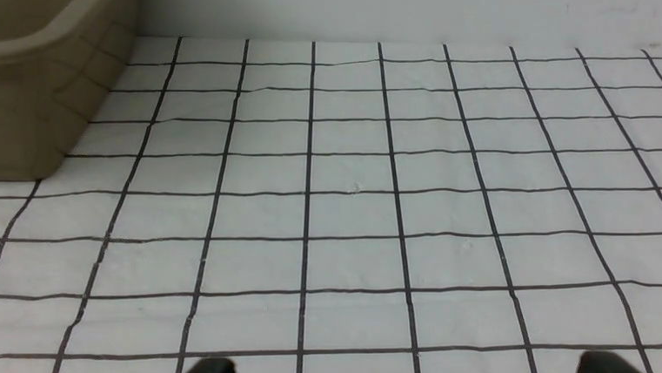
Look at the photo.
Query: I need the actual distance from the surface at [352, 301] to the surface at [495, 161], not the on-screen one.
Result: 145 millimetres.
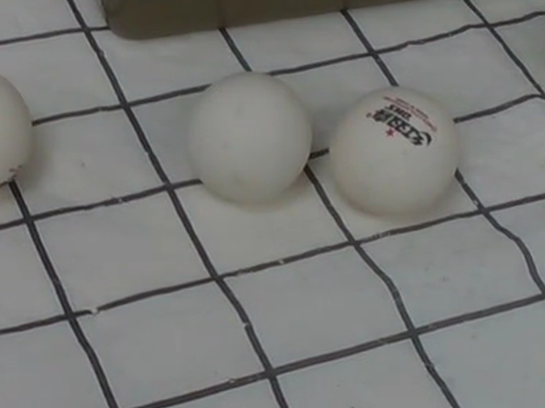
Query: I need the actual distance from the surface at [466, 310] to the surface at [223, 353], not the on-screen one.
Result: 81 millimetres.
